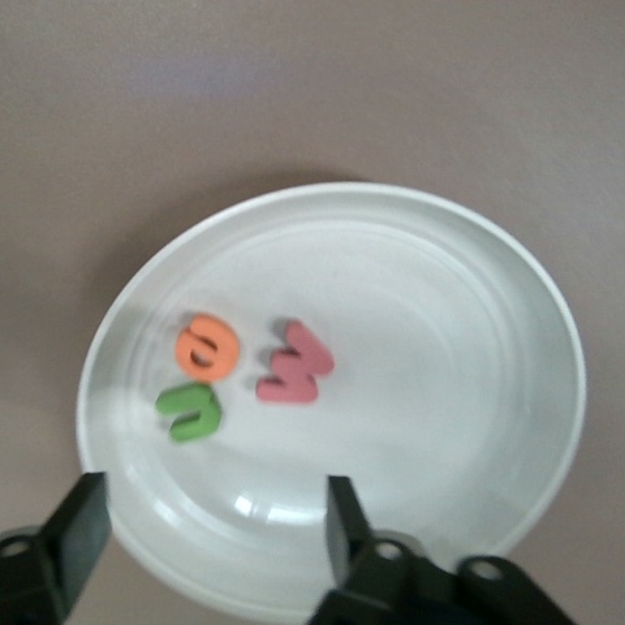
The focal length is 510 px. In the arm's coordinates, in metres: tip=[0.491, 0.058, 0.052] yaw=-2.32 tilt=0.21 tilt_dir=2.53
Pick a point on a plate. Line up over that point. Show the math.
Plate: pixel (448, 409)
Going straight down, the gripper lands at: (222, 414)
Gap right in the image ≈ 0.098 m
Gap up in the image ≈ -0.003 m
Image right, in the arm's axes = (cos(yaw), sin(yaw)) = (cos(-2.32), sin(-2.32)) = (-0.681, -0.732)
Image up, in the arm's axes = (-sin(yaw), cos(yaw)) = (0.732, -0.681)
Move = gap right * image right + gap up * image up = 0.098 * (-0.681, -0.732) + (-0.003) * (0.732, -0.681) = (-0.069, -0.070) m
Goal = tip + move = (0.491, 0.058) + (-0.069, -0.070) = (0.422, -0.012) m
Distance to move = sqrt((-0.069)^2 + (-0.070)^2) = 0.098 m
Lined up before moving (within 0.02 m)? 0.098 >= 0.02, so no
